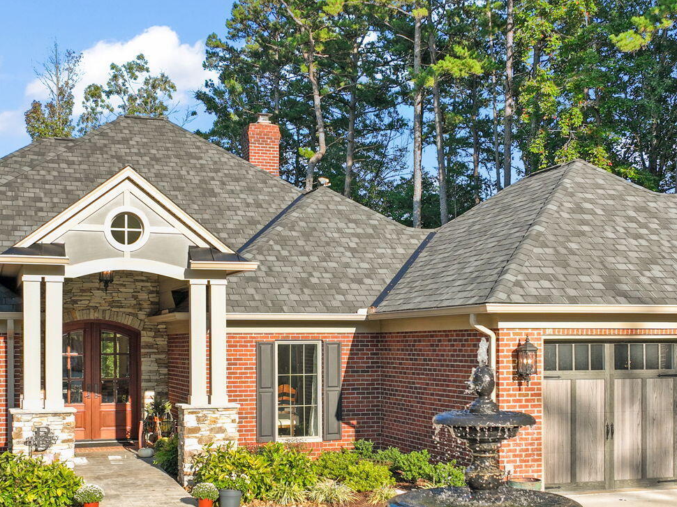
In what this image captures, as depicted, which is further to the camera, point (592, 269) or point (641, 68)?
point (641, 68)

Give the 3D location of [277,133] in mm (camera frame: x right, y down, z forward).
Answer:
(-1636, -3166, 24171)

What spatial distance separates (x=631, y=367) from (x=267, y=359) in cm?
633

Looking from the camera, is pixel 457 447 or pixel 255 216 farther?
pixel 255 216

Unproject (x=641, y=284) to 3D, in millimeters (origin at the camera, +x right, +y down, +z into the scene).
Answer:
(4847, 521, 14045)

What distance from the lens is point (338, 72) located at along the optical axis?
37.8m

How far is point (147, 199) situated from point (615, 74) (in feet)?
66.5

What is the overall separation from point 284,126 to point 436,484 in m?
28.4

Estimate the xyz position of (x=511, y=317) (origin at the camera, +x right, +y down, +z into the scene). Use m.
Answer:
(2.62, 0.98, 13.21)

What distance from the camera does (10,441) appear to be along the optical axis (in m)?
13.8

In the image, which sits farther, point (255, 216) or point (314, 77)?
point (314, 77)

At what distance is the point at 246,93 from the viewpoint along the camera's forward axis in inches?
1563

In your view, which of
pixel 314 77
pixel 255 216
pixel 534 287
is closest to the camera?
pixel 534 287

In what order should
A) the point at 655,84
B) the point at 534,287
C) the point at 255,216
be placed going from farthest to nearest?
the point at 655,84 → the point at 255,216 → the point at 534,287

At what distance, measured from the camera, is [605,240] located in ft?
50.0

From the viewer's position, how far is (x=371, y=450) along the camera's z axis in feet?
51.5

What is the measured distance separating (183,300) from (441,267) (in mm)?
4844

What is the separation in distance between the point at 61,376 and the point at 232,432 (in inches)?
115

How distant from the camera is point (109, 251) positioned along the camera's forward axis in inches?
552

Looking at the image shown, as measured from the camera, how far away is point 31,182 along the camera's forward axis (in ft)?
60.9

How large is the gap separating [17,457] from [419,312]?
6692 mm

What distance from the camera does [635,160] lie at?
3277 cm

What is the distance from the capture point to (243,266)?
14.4 metres
